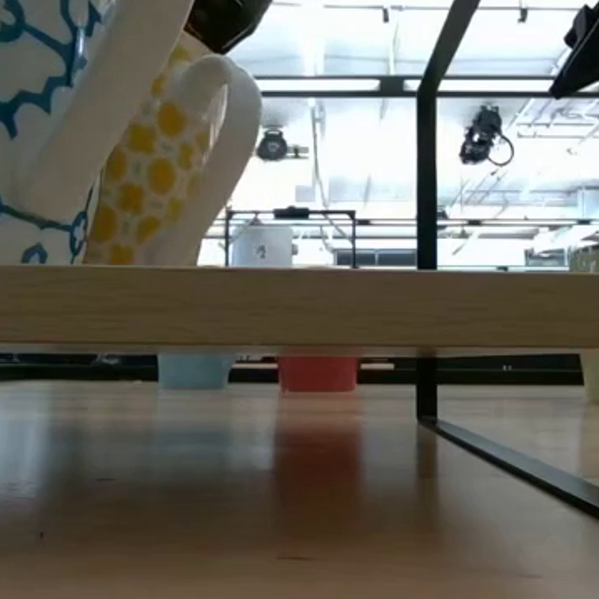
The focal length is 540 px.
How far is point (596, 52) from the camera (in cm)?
36.9
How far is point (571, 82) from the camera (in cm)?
40.9
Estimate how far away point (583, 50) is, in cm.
37.0
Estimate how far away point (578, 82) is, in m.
0.41
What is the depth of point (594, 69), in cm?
37.1
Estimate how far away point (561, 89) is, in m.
0.41
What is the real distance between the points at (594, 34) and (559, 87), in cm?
4.7
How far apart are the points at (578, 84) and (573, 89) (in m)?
0.005
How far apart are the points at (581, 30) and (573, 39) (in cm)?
5.7
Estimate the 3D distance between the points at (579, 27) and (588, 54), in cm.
7.7
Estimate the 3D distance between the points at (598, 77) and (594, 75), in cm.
0.3
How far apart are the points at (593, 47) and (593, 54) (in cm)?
0.4
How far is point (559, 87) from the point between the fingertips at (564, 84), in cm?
1.6
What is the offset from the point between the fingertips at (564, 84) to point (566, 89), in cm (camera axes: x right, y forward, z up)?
0.8, 1.5, 0.2
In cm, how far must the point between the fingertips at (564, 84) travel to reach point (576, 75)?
1.9
